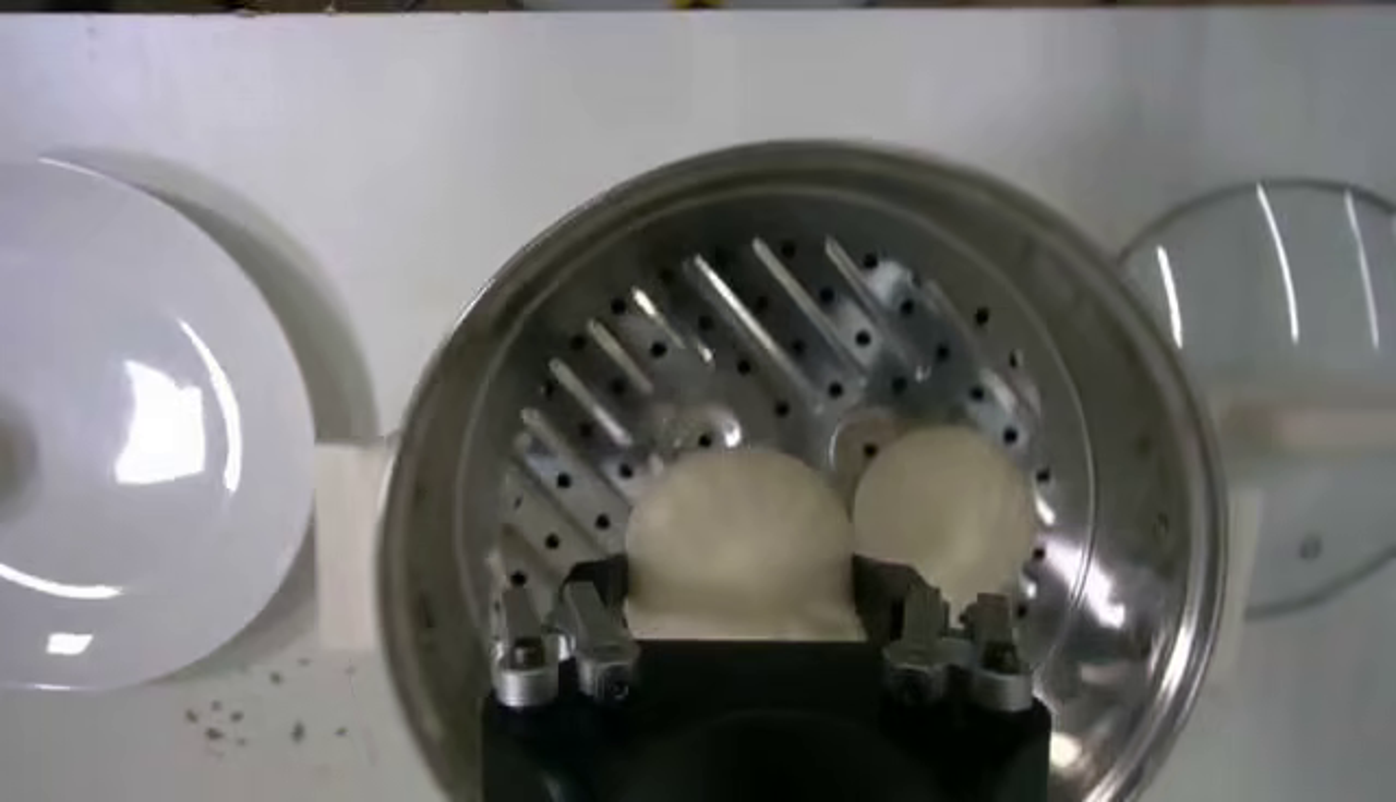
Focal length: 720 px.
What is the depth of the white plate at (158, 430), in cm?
44.1
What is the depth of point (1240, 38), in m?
0.443
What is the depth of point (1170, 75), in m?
0.444
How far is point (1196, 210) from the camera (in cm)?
45.4
